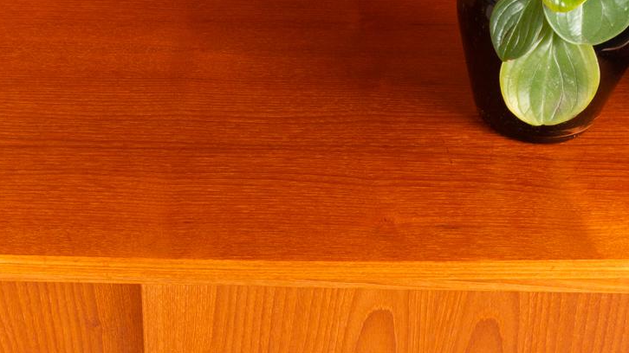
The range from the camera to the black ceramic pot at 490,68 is 136.4 cm.
